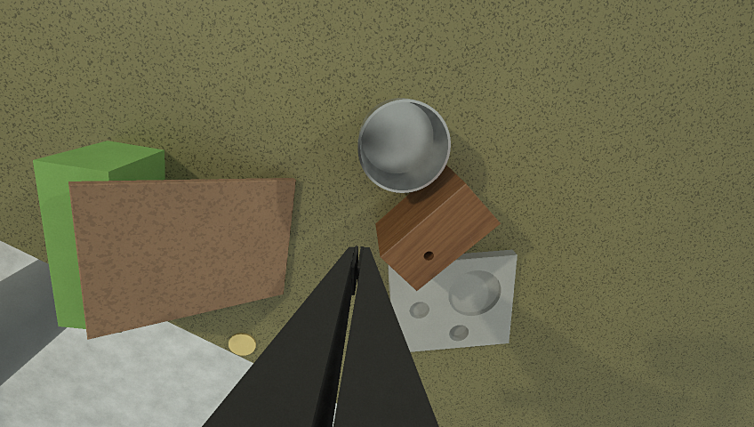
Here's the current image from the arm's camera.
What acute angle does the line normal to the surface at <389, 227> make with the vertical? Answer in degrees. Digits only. 90
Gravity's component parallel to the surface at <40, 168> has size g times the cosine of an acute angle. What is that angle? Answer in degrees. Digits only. 90
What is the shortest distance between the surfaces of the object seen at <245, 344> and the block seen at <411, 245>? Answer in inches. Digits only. 5.3
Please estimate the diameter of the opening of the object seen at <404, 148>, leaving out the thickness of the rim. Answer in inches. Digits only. 1.9
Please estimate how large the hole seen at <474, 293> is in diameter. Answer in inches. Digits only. 1.6
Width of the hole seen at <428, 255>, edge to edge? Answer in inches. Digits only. 0.2
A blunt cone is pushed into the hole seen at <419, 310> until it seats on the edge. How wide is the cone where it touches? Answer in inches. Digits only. 0.6
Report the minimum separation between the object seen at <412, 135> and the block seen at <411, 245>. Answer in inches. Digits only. 0.4
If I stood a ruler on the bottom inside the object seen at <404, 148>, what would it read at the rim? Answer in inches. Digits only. 1.3
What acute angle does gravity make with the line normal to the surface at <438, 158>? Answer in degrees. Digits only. 88
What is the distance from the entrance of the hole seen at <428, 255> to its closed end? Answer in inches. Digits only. 0.3
